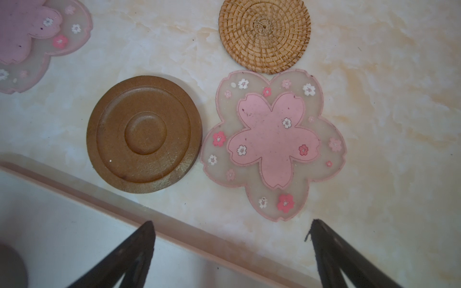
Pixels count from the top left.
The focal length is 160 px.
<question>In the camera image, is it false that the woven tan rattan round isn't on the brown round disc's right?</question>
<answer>yes</answer>
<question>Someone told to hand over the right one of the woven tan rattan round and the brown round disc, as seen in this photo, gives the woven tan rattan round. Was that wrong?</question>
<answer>no</answer>
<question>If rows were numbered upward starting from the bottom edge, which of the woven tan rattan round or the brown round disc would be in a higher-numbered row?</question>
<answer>the woven tan rattan round</answer>
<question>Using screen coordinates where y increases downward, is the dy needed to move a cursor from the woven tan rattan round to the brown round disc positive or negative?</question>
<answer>positive</answer>
